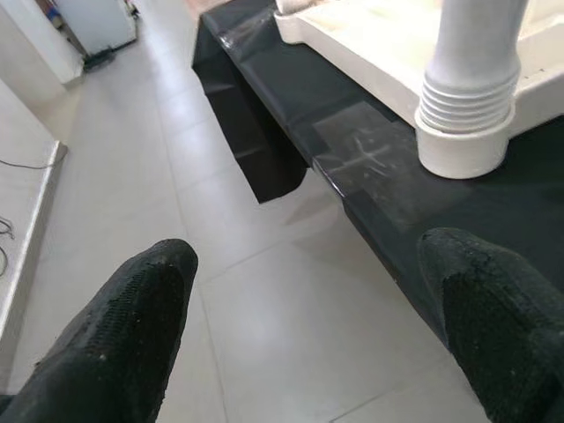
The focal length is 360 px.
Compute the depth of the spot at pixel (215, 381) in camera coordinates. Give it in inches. 36.6in
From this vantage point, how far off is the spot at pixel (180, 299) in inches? 3.5in
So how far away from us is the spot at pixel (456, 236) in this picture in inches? 3.5in
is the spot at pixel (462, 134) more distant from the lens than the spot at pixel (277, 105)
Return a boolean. false
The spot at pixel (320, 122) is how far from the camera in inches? 13.7in
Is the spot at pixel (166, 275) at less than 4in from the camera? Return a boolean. true
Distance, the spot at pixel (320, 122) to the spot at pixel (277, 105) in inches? 3.2in
